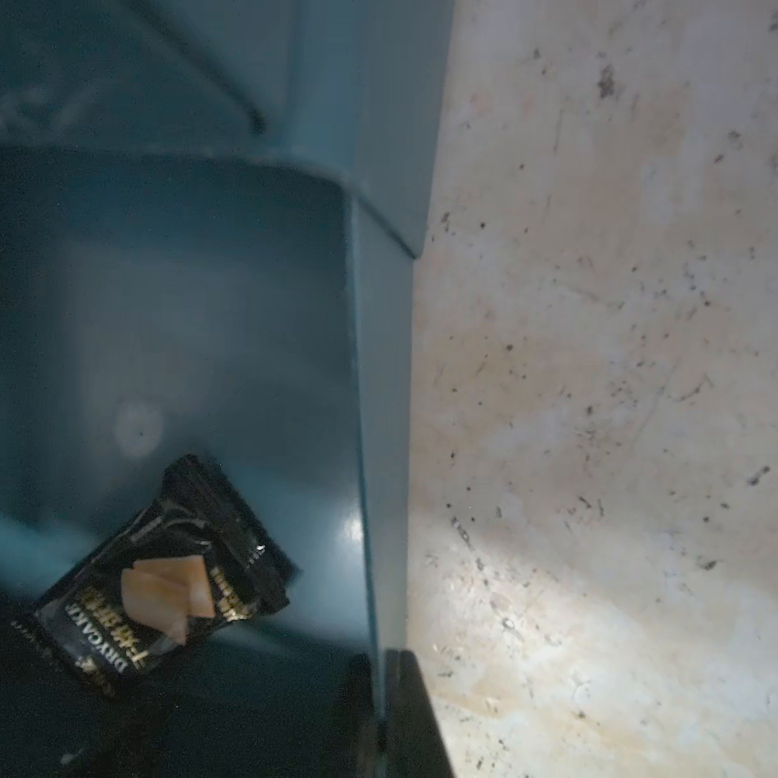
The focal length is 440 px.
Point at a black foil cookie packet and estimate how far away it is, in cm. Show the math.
Position in the image: (189, 571)
Opposite edges: (86, 680), (251, 511)
Size in pixels = √((251 − 86)² + (680 − 511)²) = 236 px
Physical size ≈ 7.2 cm
Distance = focal length × physical size ÷ size in pixels = 440 × 7.2 ÷ 236 = 13.4 cm
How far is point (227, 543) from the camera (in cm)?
13.6
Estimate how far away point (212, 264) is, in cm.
12.6
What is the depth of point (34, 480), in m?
0.161
